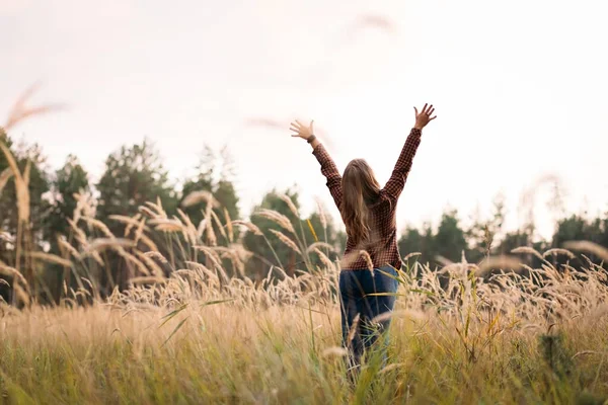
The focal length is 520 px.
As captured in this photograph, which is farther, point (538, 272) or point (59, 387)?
point (538, 272)

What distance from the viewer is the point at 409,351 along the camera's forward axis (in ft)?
10.8

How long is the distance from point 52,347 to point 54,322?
0.92m

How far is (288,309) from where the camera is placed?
5.29 meters

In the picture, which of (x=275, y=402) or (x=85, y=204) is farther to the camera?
(x=85, y=204)

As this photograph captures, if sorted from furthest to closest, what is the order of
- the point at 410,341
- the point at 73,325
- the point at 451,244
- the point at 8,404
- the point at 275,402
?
the point at 451,244
the point at 73,325
the point at 410,341
the point at 8,404
the point at 275,402

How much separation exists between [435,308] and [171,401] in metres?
1.95

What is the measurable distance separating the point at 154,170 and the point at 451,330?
33240 millimetres

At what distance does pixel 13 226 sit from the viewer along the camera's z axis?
29438 mm

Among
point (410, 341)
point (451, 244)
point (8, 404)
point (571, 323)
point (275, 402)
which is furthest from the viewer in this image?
point (451, 244)

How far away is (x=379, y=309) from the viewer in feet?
12.8

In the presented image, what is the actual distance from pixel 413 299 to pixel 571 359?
187cm

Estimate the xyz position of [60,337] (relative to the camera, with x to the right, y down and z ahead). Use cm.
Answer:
(-226, 126, 482)

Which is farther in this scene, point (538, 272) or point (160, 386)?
point (538, 272)

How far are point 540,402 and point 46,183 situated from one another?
111 feet

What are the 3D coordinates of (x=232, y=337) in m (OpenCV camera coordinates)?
(-0.55, 1.04, 4.00)

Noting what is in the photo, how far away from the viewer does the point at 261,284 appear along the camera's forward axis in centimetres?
512

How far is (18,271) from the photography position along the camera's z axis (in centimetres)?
422

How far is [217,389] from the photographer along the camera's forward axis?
2.83 meters

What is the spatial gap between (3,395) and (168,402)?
114cm

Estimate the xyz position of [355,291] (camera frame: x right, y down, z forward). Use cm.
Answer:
(39, 67, 395)

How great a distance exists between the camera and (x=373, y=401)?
2826 mm

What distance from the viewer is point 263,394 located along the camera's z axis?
245cm
